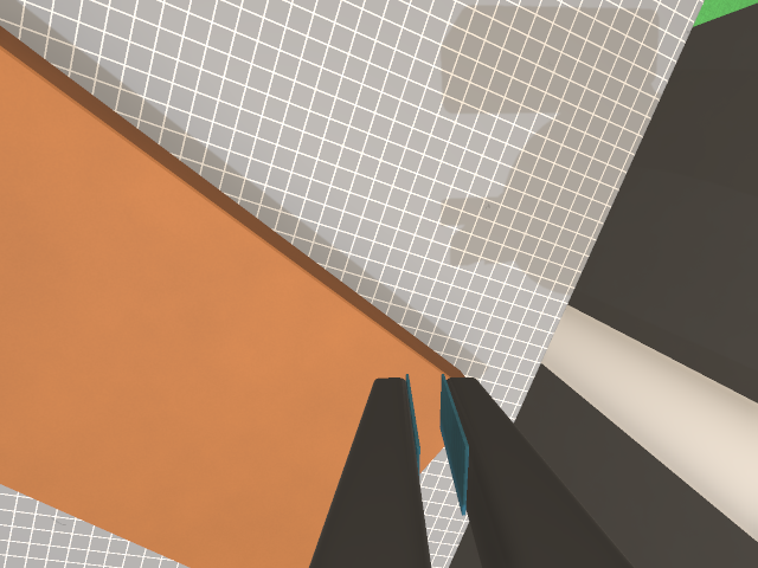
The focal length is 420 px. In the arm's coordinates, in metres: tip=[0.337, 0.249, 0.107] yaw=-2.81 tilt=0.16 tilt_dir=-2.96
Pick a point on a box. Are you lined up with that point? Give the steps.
Box: at (172, 342)
Going straight down, the gripper lands at: (361, 276)
Gap right in the picture ≈ -0.078 m
Gap up in the picture ≈ -0.014 m
Picture right, in the arm's axes = (cos(yaw), sin(yaw)) = (cos(-2.81), sin(-2.81)) = (-0.946, -0.326)
Picture up, in the arm's axes = (-sin(yaw), cos(yaw)) = (0.326, -0.946)
Move = gap right × picture right + gap up × picture up = -0.078 × (-0.946, -0.326) + (-0.014) × (0.326, -0.946) = (0.069, 0.039) m
New position = tip + move = (0.337, 0.249) + (0.069, 0.039) = (0.406, 0.288) m
Length of the move = √(0.069² + 0.039²) = 0.079 m
Lined up (within 0.02 m)? 0.079 ≥ 0.02, so no
